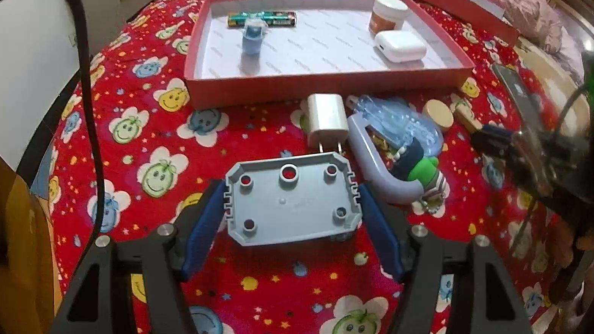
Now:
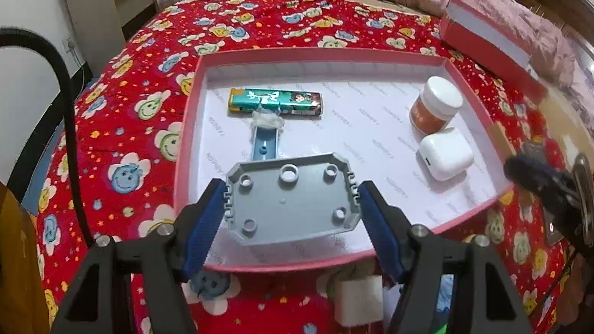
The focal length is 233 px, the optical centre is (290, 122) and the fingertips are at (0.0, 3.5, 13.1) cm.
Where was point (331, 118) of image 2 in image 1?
[304, 28]
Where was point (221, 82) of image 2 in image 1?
[222, 14]
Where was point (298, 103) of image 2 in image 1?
[278, 16]
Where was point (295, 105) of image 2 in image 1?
[276, 18]
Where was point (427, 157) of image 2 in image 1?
[380, 44]
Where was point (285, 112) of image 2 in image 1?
[268, 22]
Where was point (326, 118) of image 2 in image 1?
[300, 27]
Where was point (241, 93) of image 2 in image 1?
[236, 14]
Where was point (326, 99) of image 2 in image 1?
[299, 16]
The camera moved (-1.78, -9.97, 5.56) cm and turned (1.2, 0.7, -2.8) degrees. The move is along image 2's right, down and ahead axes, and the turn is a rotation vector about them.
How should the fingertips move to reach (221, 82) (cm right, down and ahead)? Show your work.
Match in image 1: (222, 14)
Lens distortion: too large to triangulate
Depth by eye: about 21.3 cm
Right of the camera: about -6.6 cm
Down from the camera: about -3.8 cm
From the fingertips = (right, down, depth) - fingertips = (-6.6, -3.8, 21.3) - (0.0, 3.5, 13.1) = (-6.6, -7.3, 8.2) cm
Is that point where the fingertips would close? no
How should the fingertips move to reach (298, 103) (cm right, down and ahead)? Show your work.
Match in image 1: (278, 16)
Lens distortion: too large to triangulate
Depth by eye: about 19.3 cm
Right of the camera = (x - centre x) * depth / focal length = (298 - 290) * 19.3 / 233 = 0.7 cm
Down from the camera = (y - centre y) * depth / focal length = (103 - 122) * 19.3 / 233 = -1.6 cm
From the fingertips = (right, down, depth) - fingertips = (0.7, -1.6, 19.3) - (0.0, 3.5, 13.1) = (0.7, -5.1, 6.2) cm
Is that point where the fingertips would close? no
